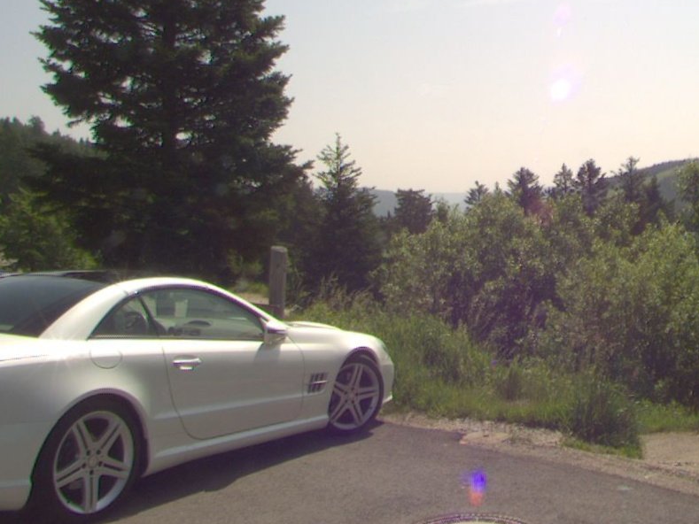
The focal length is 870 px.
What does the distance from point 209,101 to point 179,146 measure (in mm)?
1210

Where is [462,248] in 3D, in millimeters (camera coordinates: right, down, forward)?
(3261, -385, 24838)

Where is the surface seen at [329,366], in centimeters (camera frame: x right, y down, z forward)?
(-14, 77, 685)

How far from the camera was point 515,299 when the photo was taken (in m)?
22.1

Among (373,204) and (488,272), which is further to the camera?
(373,204)

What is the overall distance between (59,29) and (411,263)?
13.7 metres

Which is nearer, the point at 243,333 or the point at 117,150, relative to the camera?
the point at 243,333

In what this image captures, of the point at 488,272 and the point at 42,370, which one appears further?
the point at 488,272

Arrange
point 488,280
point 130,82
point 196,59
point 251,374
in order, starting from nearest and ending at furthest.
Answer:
point 251,374, point 196,59, point 130,82, point 488,280

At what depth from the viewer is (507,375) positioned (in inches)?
362

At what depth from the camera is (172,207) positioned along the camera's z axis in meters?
18.2

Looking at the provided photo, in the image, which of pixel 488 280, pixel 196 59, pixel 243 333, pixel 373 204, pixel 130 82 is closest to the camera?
pixel 243 333

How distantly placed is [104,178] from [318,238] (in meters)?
11.7

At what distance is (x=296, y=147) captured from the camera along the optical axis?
20.2 meters

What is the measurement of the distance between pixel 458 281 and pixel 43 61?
13.1 m

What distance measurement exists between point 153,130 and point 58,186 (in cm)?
304

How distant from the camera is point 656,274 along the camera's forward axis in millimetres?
15754

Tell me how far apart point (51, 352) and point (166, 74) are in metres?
14.4

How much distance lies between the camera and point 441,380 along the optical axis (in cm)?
876

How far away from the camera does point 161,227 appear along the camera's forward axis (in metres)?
20.6

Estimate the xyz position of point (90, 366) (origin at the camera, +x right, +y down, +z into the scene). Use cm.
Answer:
(-137, 54, 508)

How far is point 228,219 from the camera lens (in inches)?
782

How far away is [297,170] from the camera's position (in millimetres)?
21110
